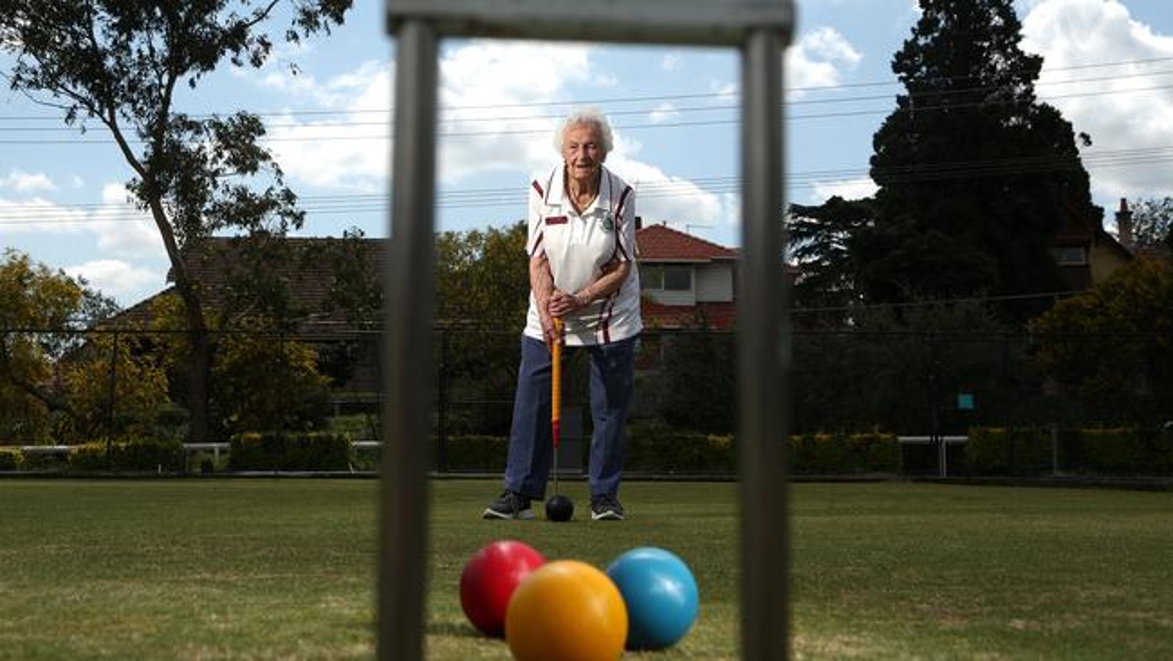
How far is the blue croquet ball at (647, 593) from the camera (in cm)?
249.2
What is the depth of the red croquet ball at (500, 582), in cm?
260.4
